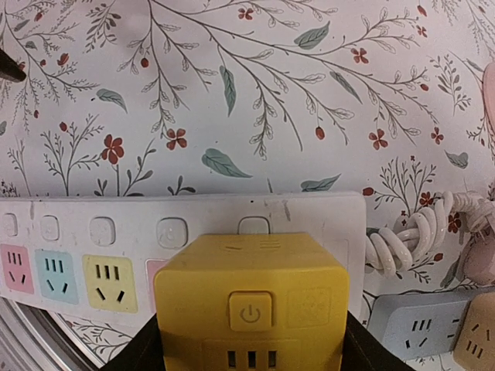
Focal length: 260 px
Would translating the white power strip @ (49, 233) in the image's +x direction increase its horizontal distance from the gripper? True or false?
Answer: False.
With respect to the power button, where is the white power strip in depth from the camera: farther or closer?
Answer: Farther.
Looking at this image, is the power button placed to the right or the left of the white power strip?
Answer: Right.
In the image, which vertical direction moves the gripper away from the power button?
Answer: Down.
